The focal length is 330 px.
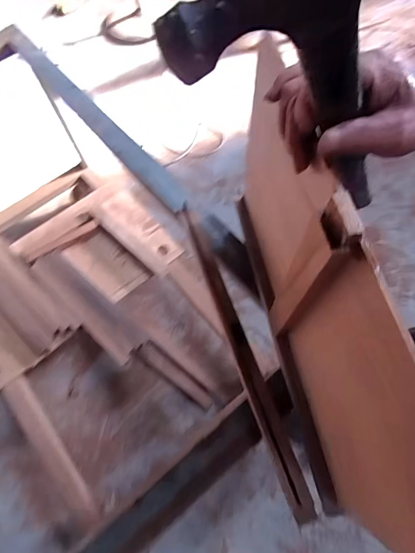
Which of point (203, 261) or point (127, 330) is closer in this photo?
point (203, 261)

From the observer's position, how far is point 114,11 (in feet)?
6.413

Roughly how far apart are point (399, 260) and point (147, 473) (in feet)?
4.012

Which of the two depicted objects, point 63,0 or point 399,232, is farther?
point 63,0

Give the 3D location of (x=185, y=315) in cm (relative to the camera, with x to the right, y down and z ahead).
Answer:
(-8.8, 15.2, 124.9)

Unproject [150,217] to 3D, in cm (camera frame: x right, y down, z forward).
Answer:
(-21.8, -22.1, 122.0)

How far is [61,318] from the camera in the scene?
1.009 m

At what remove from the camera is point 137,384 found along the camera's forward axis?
48.97 inches

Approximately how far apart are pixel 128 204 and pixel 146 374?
26.46 inches

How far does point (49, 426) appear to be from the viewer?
1.002 meters

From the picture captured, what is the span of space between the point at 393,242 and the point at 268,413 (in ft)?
3.854

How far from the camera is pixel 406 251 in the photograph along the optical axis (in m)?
1.359

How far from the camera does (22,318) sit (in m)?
1.004

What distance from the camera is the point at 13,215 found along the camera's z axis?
1.280m

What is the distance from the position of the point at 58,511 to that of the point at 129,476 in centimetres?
28.5

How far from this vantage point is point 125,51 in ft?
6.066

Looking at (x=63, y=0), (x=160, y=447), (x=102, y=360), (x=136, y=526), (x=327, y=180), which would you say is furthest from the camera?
(x=63, y=0)

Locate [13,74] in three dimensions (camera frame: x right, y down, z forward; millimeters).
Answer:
(-881, -914, 1425)

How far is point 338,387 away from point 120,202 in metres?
1.085

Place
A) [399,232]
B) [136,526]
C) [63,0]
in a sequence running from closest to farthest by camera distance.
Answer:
[136,526] → [399,232] → [63,0]

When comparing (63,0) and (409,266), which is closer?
(409,266)

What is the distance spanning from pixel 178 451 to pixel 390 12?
2578 mm

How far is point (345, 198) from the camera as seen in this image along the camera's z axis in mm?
224
